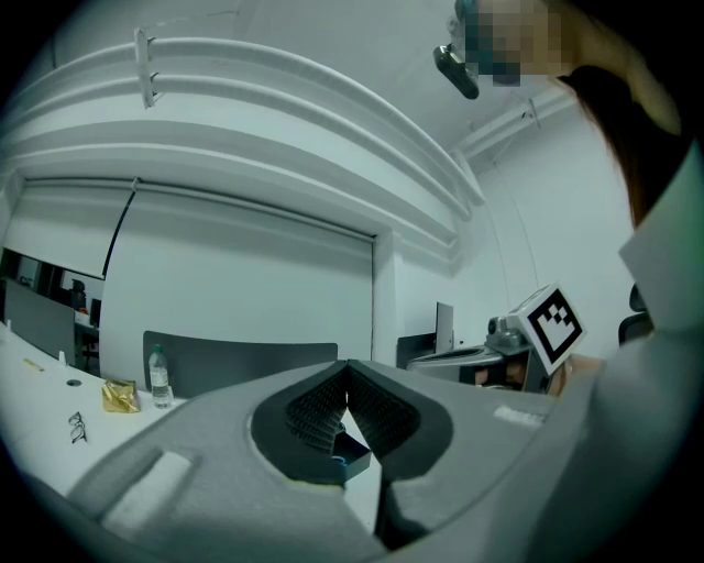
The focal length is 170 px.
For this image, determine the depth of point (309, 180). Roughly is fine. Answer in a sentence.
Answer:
Point (309, 180) lies at roughly 95 centimetres from the camera.
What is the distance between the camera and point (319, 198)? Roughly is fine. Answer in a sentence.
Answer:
Point (319, 198) is at a depth of 94 centimetres.
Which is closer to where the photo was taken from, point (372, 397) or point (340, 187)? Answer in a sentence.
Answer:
Of point (372, 397) and point (340, 187), the one in front from the camera's view is point (372, 397).
